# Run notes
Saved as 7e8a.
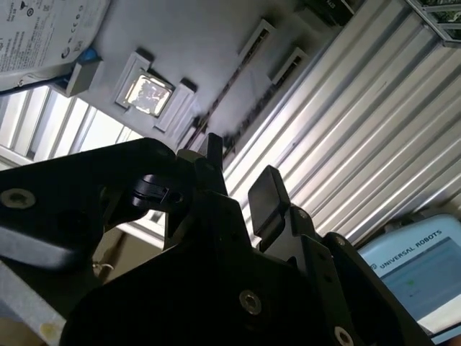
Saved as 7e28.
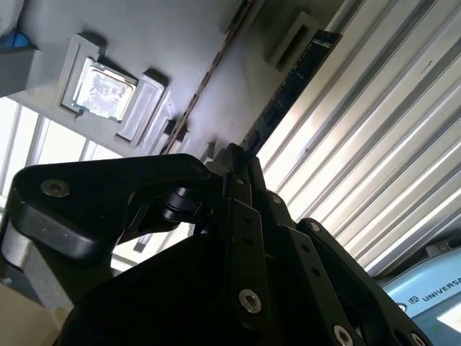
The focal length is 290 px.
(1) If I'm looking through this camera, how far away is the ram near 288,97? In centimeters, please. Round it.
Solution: roughly 14cm
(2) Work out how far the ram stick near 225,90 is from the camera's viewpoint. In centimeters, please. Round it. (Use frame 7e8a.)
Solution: roughly 27cm
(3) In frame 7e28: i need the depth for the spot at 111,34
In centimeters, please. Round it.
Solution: roughly 19cm
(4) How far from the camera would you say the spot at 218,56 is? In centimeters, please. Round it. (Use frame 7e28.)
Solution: roughly 19cm
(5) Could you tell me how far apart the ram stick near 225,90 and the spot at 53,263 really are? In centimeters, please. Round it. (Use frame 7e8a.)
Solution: roughly 23cm
